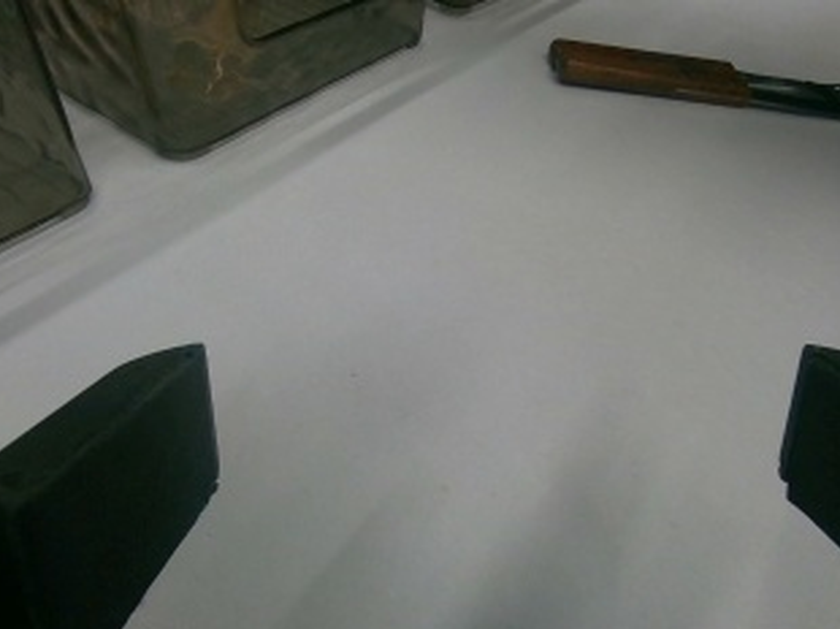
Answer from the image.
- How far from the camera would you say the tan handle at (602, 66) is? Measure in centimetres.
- ~27.8 cm
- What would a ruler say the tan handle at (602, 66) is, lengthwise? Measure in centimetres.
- ~9.9 cm
